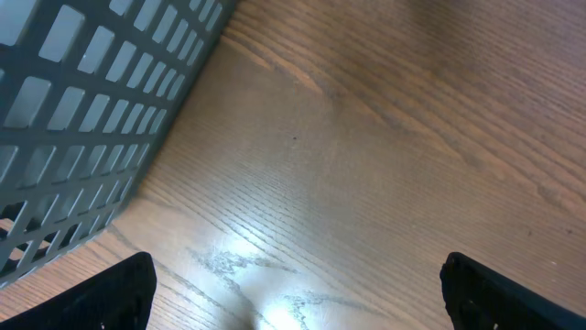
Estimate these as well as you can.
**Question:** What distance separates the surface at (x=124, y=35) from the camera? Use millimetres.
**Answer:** 171mm

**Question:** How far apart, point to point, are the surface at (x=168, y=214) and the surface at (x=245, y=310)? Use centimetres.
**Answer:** 13.7cm

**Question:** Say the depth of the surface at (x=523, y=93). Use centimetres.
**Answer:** 30.1cm

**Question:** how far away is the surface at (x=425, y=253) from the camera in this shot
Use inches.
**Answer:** 12.3in

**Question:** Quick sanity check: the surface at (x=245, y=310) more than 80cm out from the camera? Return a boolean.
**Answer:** false

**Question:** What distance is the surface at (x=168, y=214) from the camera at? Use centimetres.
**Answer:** 33.2cm

